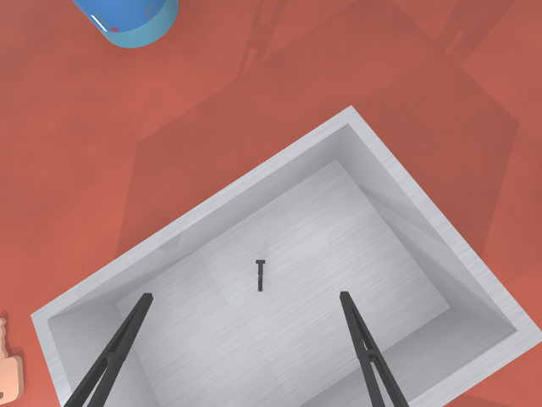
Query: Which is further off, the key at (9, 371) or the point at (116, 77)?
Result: The point at (116, 77)
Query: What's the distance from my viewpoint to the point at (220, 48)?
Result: About 7.7 inches
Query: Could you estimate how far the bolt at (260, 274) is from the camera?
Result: About 6.0 inches
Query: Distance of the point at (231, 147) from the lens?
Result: About 7.0 inches
